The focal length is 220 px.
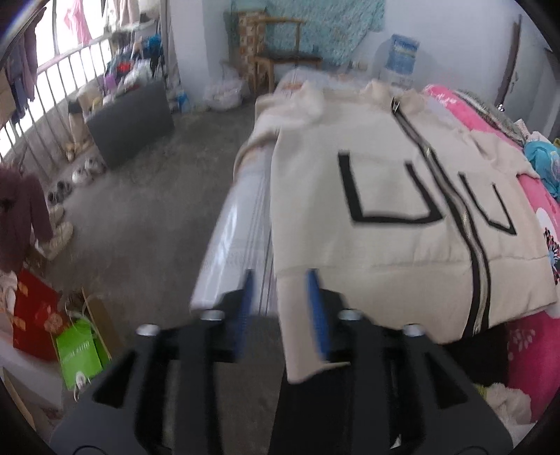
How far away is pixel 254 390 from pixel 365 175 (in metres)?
0.635

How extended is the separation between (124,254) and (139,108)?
90.0 cm

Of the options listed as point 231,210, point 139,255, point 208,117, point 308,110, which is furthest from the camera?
point 208,117

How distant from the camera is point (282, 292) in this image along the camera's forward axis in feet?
0.537

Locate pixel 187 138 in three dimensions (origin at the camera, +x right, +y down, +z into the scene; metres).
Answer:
(-0.599, -0.538, 1.195)

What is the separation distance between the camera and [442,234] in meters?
0.190

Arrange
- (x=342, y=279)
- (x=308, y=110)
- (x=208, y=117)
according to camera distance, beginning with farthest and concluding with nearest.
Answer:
(x=208, y=117) > (x=308, y=110) > (x=342, y=279)

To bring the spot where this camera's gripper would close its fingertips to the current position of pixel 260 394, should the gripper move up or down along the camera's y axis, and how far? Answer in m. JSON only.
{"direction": "down", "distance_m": 0.473}

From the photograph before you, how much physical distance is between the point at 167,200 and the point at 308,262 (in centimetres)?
90.7

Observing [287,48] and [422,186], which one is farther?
[287,48]

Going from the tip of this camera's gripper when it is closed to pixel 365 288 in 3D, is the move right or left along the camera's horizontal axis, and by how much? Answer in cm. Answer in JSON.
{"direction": "right", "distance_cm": 7.0}

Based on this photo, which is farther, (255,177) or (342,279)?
(255,177)

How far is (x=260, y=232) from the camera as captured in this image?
0.698ft

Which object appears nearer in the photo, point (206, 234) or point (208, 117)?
point (206, 234)

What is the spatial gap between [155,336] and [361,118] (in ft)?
1.354

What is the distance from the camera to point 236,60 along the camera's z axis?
154.7 centimetres

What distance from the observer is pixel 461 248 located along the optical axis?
179mm

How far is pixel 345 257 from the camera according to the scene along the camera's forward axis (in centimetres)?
18.3

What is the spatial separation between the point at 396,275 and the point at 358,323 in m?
0.123

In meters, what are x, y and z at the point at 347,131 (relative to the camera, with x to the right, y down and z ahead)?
(0.104, -0.144, 0.306)

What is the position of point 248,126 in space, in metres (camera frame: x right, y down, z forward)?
(-0.212, -0.624, 1.274)

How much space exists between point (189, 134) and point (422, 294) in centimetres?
144.0

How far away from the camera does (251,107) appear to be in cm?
144.7

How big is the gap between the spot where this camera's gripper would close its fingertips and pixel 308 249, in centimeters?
6.2

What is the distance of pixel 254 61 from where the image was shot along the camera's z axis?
138.0 centimetres

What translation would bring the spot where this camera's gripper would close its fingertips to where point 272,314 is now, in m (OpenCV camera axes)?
(-0.007, 0.039, 0.031)

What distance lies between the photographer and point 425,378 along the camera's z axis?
4.1 centimetres
